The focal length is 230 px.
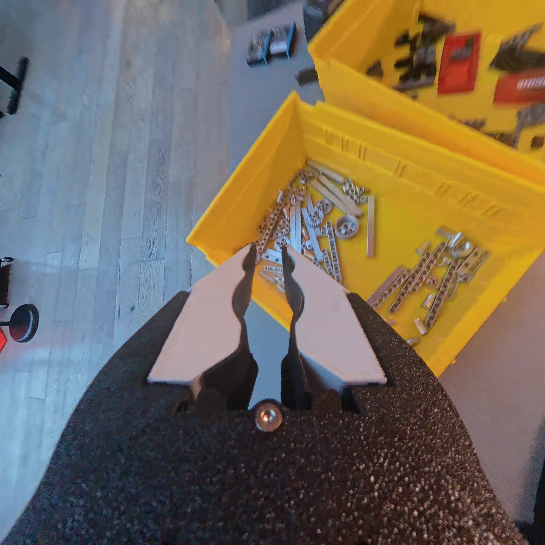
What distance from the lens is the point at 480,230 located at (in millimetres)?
244

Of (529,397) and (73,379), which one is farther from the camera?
(73,379)

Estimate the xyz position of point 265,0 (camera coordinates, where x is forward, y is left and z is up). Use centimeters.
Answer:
(132.9, 3.9, 157.9)

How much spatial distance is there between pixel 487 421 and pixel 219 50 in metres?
1.95

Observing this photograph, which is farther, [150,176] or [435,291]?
[150,176]

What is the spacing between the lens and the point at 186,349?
72 mm

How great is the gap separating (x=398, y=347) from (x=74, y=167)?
2.21 meters

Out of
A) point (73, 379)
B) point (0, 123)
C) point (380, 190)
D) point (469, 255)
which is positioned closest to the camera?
point (469, 255)

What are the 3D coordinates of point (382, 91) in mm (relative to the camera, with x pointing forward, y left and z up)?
(229, -110, 182)

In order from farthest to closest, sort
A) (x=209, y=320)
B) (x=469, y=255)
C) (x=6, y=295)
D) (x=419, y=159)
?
(x=6, y=295) → (x=469, y=255) → (x=419, y=159) → (x=209, y=320)

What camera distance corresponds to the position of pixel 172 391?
61 millimetres

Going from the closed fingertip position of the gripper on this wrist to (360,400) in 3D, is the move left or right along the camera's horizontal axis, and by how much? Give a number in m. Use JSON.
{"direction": "right", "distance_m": 0.023}

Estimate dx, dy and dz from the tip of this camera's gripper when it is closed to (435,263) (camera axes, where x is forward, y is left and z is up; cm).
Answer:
(11.7, -19.2, -0.4)

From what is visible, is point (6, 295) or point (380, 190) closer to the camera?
point (380, 190)

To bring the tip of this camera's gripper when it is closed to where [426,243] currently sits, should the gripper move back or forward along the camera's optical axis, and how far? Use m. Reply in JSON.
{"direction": "forward", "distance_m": 0.123}

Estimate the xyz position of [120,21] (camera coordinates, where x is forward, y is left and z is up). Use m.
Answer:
(1.736, 1.154, 1.906)

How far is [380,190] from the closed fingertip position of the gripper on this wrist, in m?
0.22

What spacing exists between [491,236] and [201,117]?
1.53m

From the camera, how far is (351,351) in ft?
0.24

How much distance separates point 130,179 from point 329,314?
1705 mm

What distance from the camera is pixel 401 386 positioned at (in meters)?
0.06

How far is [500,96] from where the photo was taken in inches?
10.71

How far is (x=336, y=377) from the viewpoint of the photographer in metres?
0.06

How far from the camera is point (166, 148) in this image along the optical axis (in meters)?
1.37

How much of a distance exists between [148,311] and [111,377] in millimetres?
1318

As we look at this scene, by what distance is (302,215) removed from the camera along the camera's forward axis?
0.34 m

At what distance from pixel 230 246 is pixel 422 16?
0.42 m
